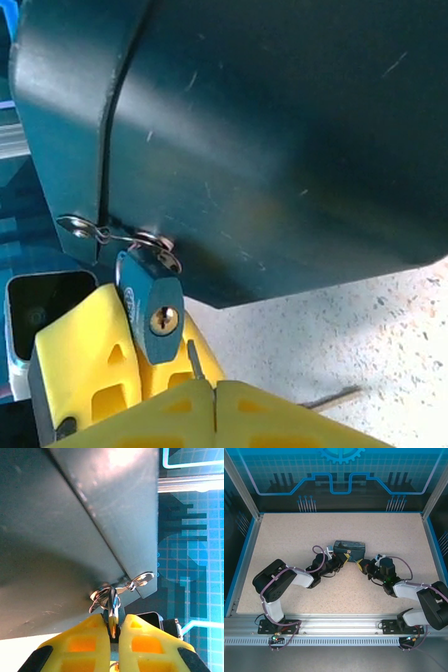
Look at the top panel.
Say the depth of the dark box seen at (308,83). In inches, please. Roughly is fine. Reply in plain English.
Answer: The distance between the camera and the dark box seen at (308,83) comes out to 3 inches.
Say the depth of the key seen at (194,361). In inches, please. Roughly is fine. Reply in plain English.
Answer: The distance between the camera and the key seen at (194,361) comes out to 6 inches.
Say the depth of the brass keyhole seen at (164,320). In inches, please. Roughly is fine. Reply in plain English.
Answer: The distance between the camera and the brass keyhole seen at (164,320) comes out to 5 inches.
